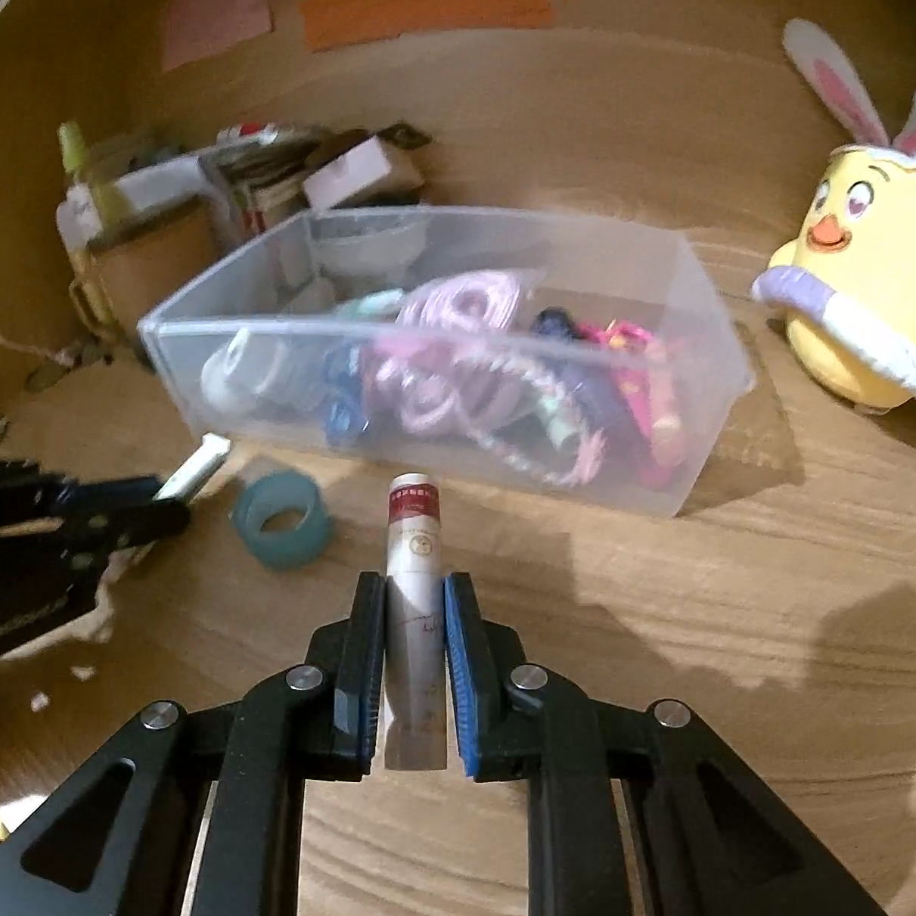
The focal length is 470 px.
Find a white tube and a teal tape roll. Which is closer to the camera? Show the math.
White tube: at (415, 662), depth ~ 10.4 cm
Teal tape roll: at (281, 492), depth ~ 19.1 cm
Depths: 10.4 < 19.1
Closer: white tube
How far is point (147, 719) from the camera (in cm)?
6.2
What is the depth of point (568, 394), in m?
0.149
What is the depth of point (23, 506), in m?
0.148
